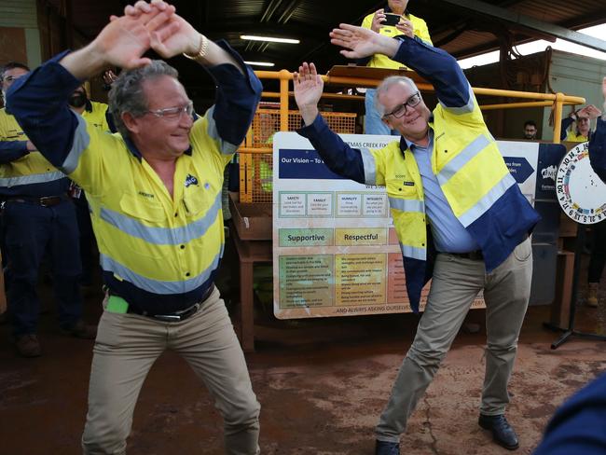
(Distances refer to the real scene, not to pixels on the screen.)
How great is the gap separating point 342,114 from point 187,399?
2.70 metres

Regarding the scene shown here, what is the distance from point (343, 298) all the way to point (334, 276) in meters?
0.21

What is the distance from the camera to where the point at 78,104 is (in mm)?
4359

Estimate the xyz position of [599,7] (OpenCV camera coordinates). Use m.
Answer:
(5.64, -4.18, 9.55)

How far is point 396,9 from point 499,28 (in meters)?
6.64

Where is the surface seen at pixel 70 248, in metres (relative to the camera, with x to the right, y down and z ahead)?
(-1.96, 0.18, 4.23)

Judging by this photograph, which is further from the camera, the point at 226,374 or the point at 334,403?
the point at 334,403

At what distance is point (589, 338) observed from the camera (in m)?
4.51

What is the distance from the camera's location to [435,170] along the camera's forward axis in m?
2.55

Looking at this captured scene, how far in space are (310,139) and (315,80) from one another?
30 cm

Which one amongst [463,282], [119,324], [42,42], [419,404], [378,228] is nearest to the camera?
[119,324]

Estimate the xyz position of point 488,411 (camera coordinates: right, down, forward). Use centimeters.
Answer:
(108, 108, 294)

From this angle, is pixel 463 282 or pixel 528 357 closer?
pixel 463 282

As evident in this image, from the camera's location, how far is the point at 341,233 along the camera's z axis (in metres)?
3.98

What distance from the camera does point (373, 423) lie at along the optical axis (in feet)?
10.2

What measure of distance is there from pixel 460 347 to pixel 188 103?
3313 millimetres

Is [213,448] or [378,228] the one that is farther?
[378,228]

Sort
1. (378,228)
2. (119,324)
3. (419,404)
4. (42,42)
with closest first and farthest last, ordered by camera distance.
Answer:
(119,324)
(419,404)
(378,228)
(42,42)

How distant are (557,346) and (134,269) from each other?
149 inches

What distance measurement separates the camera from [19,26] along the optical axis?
651 cm

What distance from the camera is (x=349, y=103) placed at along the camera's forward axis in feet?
35.2

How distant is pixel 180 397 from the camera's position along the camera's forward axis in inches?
132

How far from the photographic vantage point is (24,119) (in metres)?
1.67
